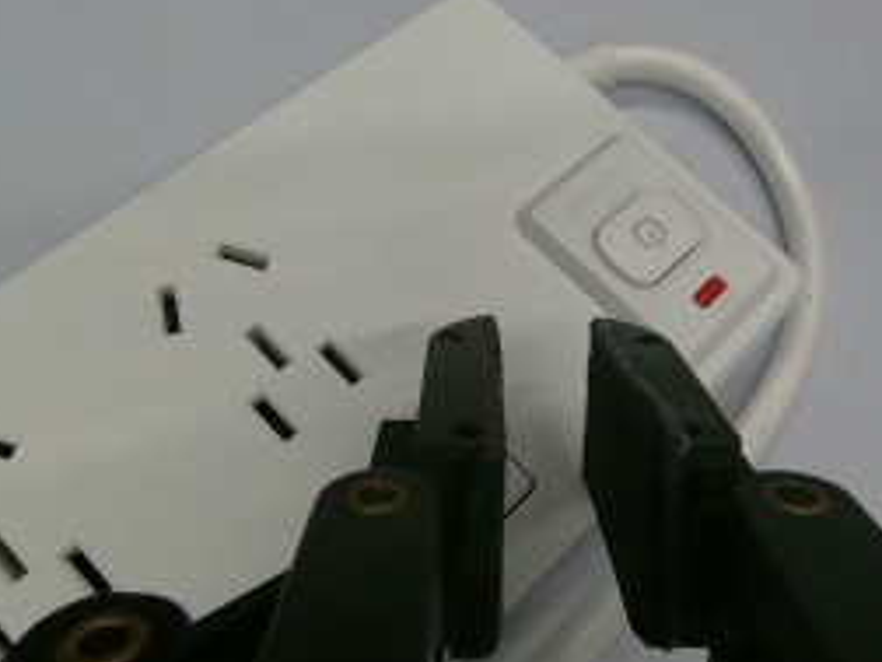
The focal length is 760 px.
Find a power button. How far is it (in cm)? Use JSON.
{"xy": [645, 239], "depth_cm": 12.6}
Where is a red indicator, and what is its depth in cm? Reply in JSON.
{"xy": [715, 288], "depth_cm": 12.5}
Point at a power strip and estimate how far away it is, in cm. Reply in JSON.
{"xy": [96, 443], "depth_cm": 10.5}
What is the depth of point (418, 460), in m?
0.077
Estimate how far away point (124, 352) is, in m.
0.111
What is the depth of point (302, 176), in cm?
12.5
